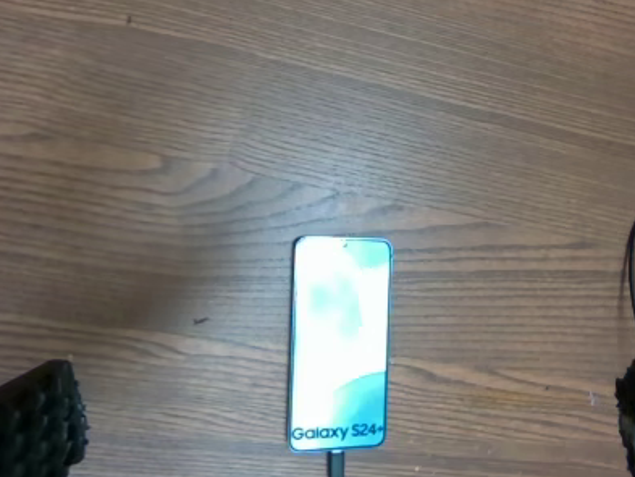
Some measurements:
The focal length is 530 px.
For a 100 millimetres opening, is the phone narrow enough?
1: Yes
2: No
Answer:
1
Tell me the actual length of the phone.
1: 283 millimetres
2: 46 millimetres
3: 155 millimetres
4: 85 millimetres
Answer:
3
Find the depth of the phone.
1: 392 millimetres
2: 570 millimetres
Answer:
1
